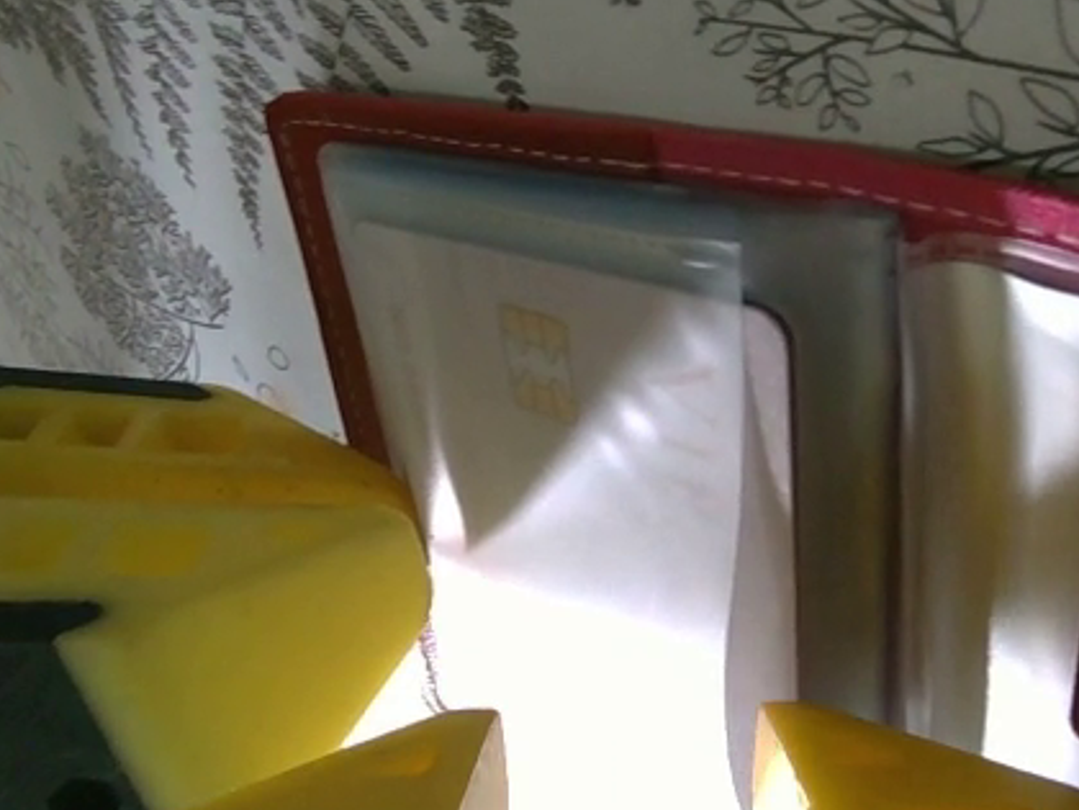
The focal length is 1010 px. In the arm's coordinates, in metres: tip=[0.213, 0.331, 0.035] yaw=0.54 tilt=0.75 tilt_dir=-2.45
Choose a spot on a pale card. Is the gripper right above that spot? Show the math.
Pale card: pixel (589, 554)
Spot straight below the gripper: (723, 665)
Gap right in the picture ≈ -0.017 m
Gap up in the picture ≈ 0.005 m
Picture right, in the arm's axes = (cos(yaw), sin(yaw)) = (cos(0.54), sin(0.54)) = (0.858, 0.514)
Picture up, in the arm's axes = (-sin(yaw), cos(yaw)) = (-0.514, 0.858)
Move = gap right · picture right + gap up · picture up = -0.017 · (0.858, 0.514) + 0.005 · (-0.514, 0.858) = (-0.017, -0.004) m
New position = tip + move = (0.213, 0.331) + (-0.017, -0.004) = (0.196, 0.327) m
Length of the move = √((-0.017)² + (-0.004)²) = 0.017 m
Lined up (within 0.02 m)? 0.017 < 0.02, so yes
